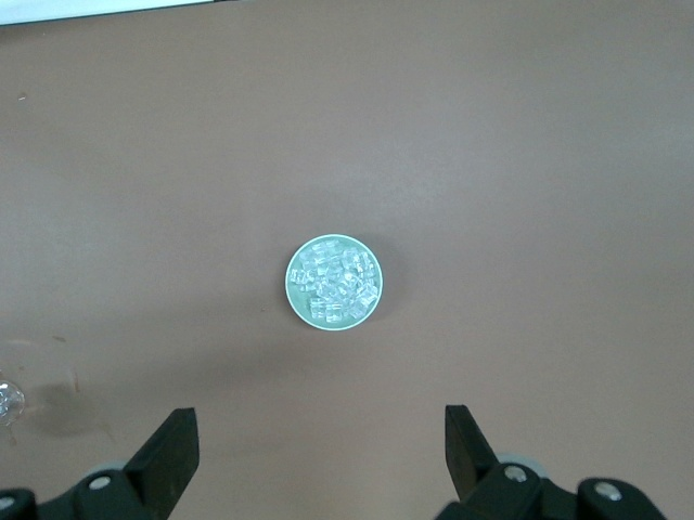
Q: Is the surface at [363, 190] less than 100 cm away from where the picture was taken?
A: yep
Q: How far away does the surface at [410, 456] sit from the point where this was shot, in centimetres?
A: 65.9 cm
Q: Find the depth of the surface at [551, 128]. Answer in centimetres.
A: 63.0 cm
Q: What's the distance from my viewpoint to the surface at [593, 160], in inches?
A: 25.0 in
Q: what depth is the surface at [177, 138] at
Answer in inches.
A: 24.2 in
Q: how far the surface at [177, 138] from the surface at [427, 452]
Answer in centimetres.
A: 61.5 cm
